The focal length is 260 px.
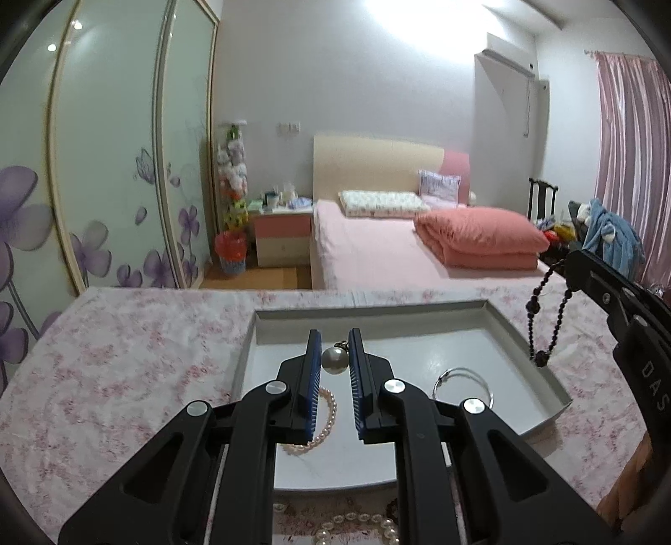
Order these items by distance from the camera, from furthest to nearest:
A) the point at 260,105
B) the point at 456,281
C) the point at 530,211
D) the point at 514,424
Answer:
the point at 530,211
the point at 260,105
the point at 456,281
the point at 514,424

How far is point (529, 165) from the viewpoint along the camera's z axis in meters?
2.224

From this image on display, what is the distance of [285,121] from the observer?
1.869 m

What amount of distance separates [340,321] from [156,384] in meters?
0.235

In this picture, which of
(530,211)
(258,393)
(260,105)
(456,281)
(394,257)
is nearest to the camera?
(258,393)

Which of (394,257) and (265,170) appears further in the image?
(265,170)

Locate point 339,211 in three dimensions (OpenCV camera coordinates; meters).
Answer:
(0.034, -0.462, 1.910)

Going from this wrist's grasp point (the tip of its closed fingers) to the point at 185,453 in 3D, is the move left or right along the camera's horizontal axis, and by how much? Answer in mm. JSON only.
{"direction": "left", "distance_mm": 36}

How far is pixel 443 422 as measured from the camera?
62 mm

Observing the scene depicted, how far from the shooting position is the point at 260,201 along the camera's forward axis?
205.4 centimetres

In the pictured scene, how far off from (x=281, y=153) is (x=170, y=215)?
1087 millimetres

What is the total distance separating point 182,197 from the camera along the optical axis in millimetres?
1463

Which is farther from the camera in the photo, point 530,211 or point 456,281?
point 530,211

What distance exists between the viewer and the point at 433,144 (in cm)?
207.5

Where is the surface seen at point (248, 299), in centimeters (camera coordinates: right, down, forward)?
(-13.1, 4.1, 37.8)

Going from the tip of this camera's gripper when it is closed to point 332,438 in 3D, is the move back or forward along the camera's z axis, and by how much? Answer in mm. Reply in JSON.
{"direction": "forward", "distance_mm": 61}

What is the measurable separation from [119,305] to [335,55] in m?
2.338

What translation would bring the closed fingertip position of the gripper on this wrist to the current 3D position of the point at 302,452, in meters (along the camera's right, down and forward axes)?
(-0.027, 0.115, 0.046)

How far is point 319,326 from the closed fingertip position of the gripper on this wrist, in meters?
0.182

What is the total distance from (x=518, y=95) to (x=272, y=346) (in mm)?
3363

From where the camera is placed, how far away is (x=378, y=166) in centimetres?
206.3

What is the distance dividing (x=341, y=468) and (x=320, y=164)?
2.132 meters

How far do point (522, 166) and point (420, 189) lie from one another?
150.5 centimetres

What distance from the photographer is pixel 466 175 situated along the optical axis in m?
2.150

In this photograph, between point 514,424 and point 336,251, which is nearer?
point 514,424

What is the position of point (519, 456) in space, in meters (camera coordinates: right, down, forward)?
(0.048, 0.048, 0.041)

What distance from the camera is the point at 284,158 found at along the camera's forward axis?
2.014 meters
